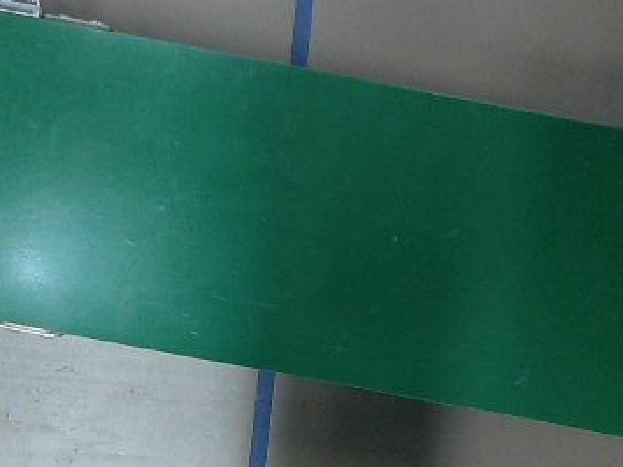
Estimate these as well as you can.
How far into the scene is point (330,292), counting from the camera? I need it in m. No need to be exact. 0.41 meters or so.
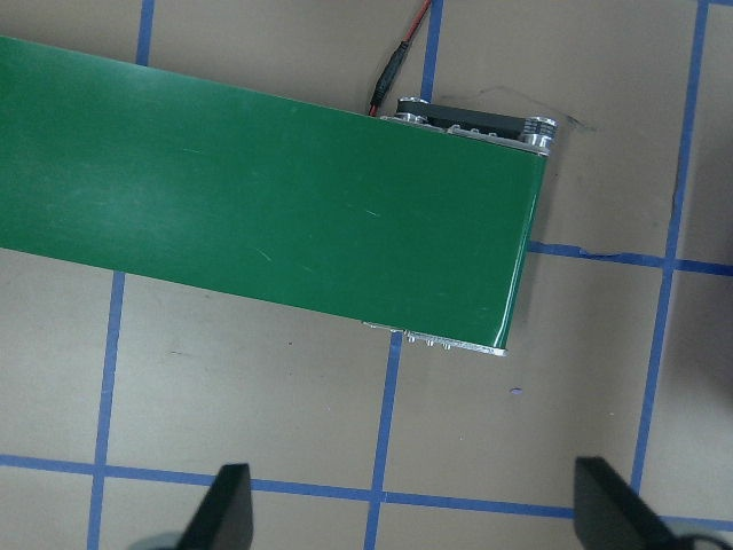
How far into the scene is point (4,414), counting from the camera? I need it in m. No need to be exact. 0.46 meters or so.
